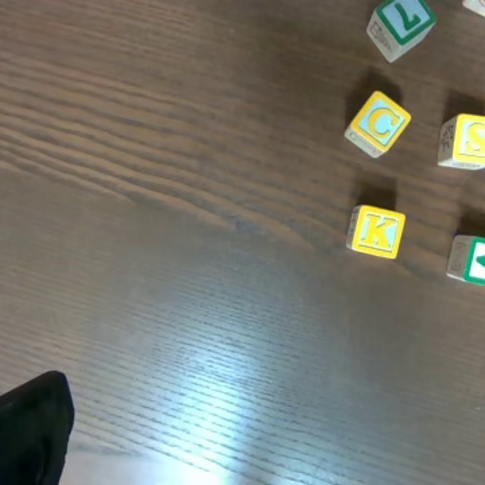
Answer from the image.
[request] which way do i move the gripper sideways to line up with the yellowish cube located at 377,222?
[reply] right
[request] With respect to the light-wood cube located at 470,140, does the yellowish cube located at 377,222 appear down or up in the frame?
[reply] down
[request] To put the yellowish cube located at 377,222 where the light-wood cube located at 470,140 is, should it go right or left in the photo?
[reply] right
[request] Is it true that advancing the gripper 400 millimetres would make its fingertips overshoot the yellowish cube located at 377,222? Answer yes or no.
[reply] yes
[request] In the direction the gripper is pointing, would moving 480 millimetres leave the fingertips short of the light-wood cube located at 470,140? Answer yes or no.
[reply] no
